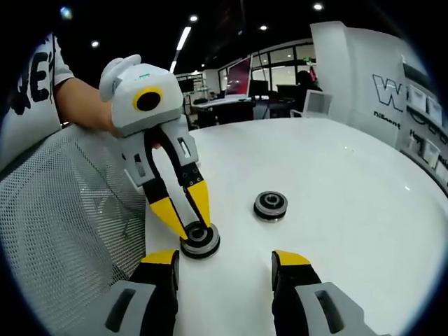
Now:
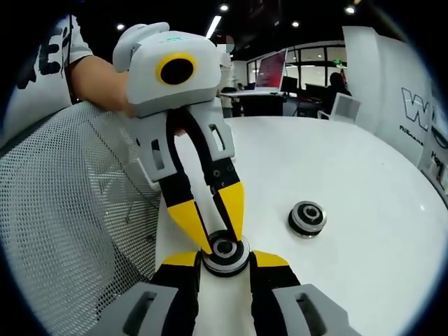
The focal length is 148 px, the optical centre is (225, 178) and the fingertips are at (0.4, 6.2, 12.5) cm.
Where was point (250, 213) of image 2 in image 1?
[220, 206]
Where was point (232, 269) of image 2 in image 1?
[205, 251]
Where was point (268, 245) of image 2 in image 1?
[237, 230]
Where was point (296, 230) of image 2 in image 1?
[261, 216]
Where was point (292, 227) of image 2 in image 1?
[257, 214]
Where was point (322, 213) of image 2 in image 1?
[283, 199]
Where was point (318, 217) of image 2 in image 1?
[279, 202]
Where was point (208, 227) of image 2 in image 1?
[184, 219]
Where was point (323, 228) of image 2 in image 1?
[286, 211]
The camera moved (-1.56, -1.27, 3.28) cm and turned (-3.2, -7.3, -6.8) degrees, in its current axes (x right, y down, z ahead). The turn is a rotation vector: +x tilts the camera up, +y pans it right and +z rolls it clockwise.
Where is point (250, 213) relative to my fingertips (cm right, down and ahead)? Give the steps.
Same point in image 1: (220, 206)
Lens distortion: small
Corrected for the turn = (220, 206) rotated by (3.2, 7.3, 6.8) degrees = (236, 198)
Parallax in y = 198 - 213 = -15 px
Pixels from centre = 198 - 178 = 20 px
Depth = (focal length · move down - pixels from centre · move ahead) / parallax = (148 · (-1.27) - 20 · 3.28) / (-15) = (-187.96 - 65.6) / (-15) = -253.56 / (-15) = 16.9 cm
Right of the camera ≈ 3.0 cm
Down from the camera ≈ 4.1 cm
Offset = (right, down, depth) - fingertips = (3.0, 4.1, 16.9) - (0.4, 6.2, 12.5) = (2.6, -2.1, 4.4) cm
Would closing now pinch that exact spot? no
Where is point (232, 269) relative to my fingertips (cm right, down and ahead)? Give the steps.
Same point in image 1: (205, 251)
Lens distortion: too large to triangulate
Depth ≈ 10.2 cm
Right of the camera ≈ 0.6 cm
Down from the camera ≈ 7.3 cm
Offset = (right, down, depth) - fingertips = (0.6, 7.3, 10.2) - (0.4, 6.2, 12.5) = (0.2, 1.1, -2.3) cm
Would closing now pinch that exact spot? maybe
